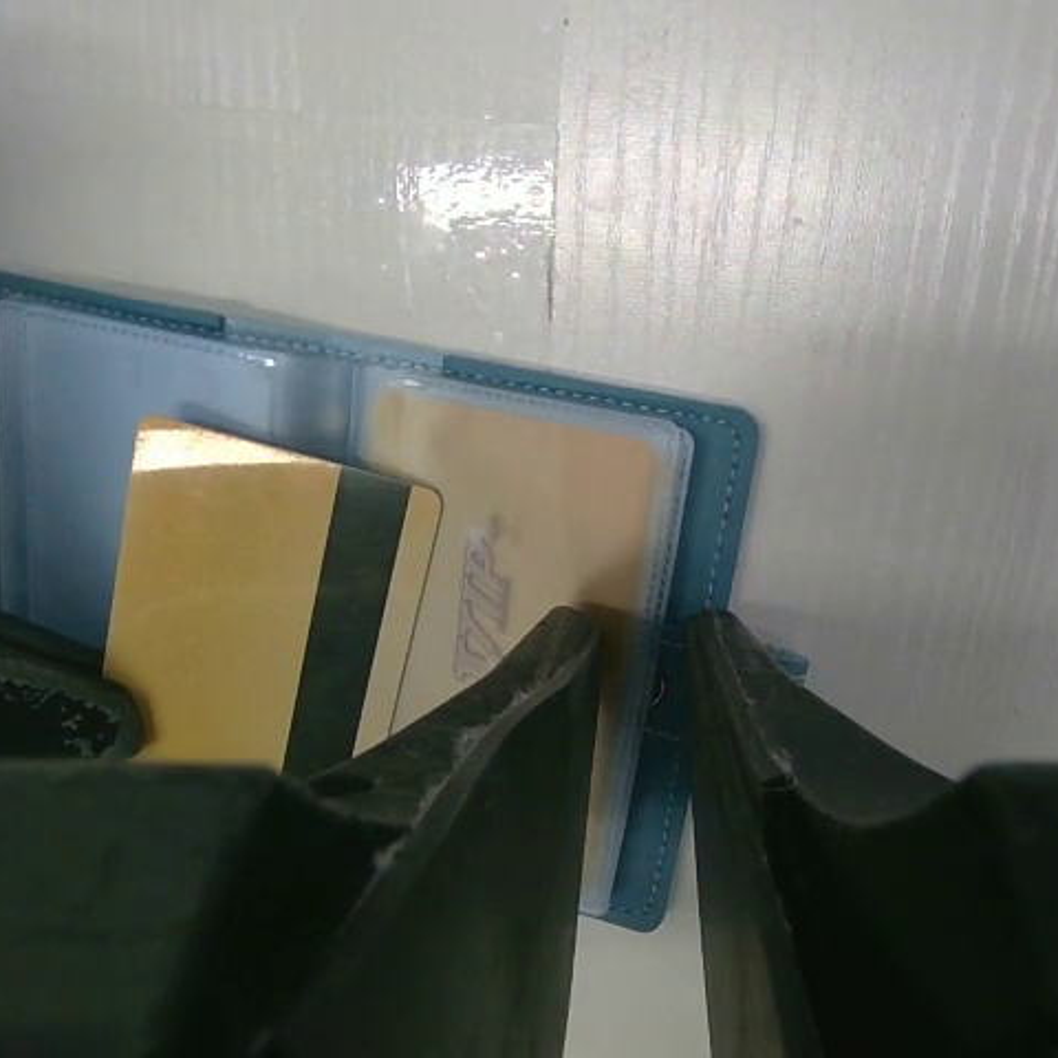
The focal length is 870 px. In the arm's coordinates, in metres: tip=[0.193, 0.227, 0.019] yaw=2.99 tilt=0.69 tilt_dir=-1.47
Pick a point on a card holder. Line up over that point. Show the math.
Card holder: pixel (76, 364)
Going straight down, the gripper lands at: (644, 625)
Error right in the image ≈ -0.116 m
Error up in the image ≈ 0.044 m
Image right, in the arm's axes = (cos(yaw), sin(yaw)) = (cos(2.99), sin(2.99)) = (-0.989, 0.151)
Image up, in the arm's axes = (-sin(yaw), cos(yaw)) = (-0.151, -0.989)
Move = error right × image right + error up × image up = -0.116 × (-0.989, 0.151) + 0.044 × (-0.151, -0.989) = (0.108, -0.061) m
New position = tip + move = (0.193, 0.227) + (0.108, -0.061) = (0.301, 0.166) m
Length of the move = √(0.108² + (-0.061)²) = 0.124 m
Lined up before moving (within 0.02 m)? 0.124 ≥ 0.02, so no
